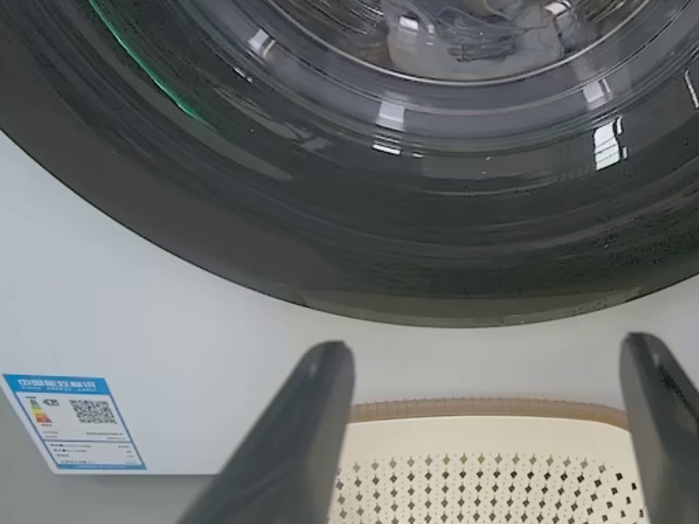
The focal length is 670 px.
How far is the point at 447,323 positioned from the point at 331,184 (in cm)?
10.2

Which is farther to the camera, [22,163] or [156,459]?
[156,459]

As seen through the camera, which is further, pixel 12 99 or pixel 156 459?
pixel 156 459

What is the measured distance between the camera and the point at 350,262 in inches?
13.92

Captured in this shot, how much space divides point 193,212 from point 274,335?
12.1 cm

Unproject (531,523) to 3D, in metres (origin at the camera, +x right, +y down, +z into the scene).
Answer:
(0.133, 0.195, 0.481)

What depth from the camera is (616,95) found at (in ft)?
1.04

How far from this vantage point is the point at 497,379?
0.45 meters

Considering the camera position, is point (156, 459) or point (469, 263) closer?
point (469, 263)

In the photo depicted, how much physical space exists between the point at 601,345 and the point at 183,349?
0.879 ft

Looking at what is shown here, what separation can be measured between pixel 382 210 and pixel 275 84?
8.1 centimetres

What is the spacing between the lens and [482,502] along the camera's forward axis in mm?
477

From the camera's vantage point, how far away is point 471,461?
0.46 m

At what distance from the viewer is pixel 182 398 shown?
0.49 meters

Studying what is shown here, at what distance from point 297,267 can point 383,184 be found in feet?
0.20

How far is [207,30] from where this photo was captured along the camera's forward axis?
1.085 ft

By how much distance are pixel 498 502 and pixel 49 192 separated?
346 mm

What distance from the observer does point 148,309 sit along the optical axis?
435mm

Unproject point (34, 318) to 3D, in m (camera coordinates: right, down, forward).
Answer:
(-0.184, 0.034, 0.450)

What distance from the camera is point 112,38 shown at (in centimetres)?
31.2

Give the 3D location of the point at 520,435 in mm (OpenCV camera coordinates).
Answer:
(114, 118, 440)
